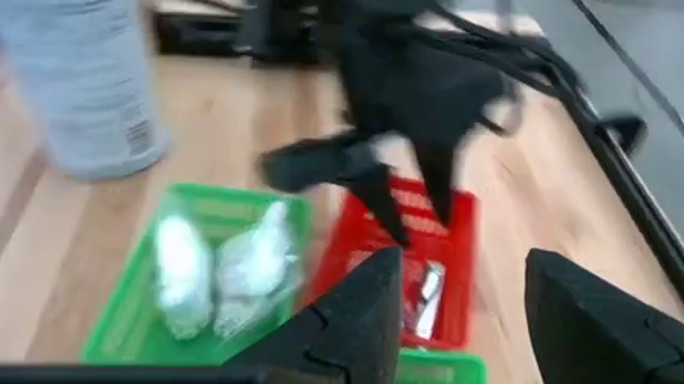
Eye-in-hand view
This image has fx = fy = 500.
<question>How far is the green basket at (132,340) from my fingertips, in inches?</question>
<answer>12.4 inches</answer>
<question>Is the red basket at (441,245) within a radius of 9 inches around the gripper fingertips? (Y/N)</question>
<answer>N</answer>
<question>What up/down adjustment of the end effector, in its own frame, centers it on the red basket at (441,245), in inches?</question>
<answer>down by 6.5 inches</answer>
